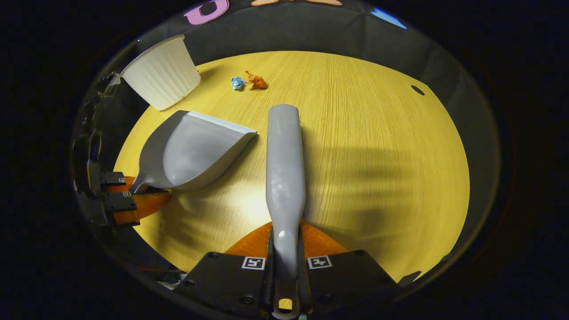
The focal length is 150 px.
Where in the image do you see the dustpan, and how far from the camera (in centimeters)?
(189,151), 22.8 centimeters

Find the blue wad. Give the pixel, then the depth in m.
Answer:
[237, 82], 0.264 m

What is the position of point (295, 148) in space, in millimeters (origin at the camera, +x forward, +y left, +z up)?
(141, -10, 17)

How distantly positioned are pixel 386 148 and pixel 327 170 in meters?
0.112

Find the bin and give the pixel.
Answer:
(162, 73)

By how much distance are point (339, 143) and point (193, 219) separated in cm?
25.5

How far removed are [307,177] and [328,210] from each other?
0.176 feet

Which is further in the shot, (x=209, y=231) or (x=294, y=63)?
(x=294, y=63)

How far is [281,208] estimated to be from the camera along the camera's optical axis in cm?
11.6

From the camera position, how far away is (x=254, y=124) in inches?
8.86

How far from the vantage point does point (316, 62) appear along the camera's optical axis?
307 millimetres

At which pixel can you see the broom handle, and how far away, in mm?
[284,169], 131 mm

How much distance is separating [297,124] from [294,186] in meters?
0.081

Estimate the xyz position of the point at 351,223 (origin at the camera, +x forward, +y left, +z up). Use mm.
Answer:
(149, -83, -85)

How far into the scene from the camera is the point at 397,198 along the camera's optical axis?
153 mm

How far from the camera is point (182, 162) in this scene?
21.8 centimetres

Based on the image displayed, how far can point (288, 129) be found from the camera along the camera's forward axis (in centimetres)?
15.0

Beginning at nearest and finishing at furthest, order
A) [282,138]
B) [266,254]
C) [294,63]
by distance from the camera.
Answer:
[266,254] < [282,138] < [294,63]

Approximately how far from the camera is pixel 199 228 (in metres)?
0.161

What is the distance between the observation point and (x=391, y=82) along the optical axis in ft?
0.844

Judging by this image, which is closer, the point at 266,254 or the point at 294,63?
the point at 266,254
